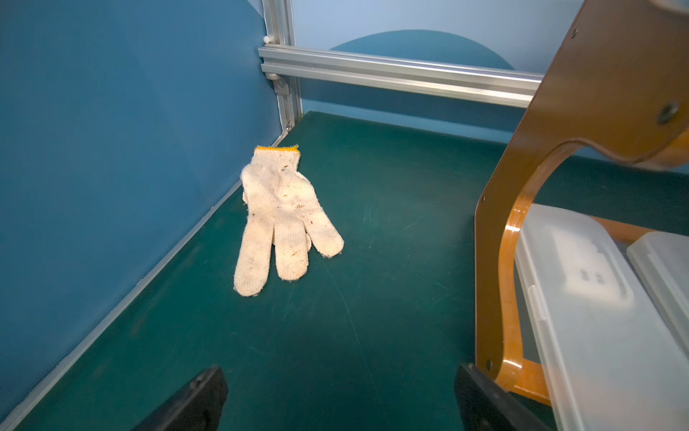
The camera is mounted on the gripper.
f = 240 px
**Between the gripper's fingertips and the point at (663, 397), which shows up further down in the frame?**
In the frame, the point at (663, 397) appears further down.

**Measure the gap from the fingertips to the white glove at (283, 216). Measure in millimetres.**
172 millimetres away.

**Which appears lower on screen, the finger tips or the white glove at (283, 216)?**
In the shot, the finger tips appear lower than the white glove at (283, 216).

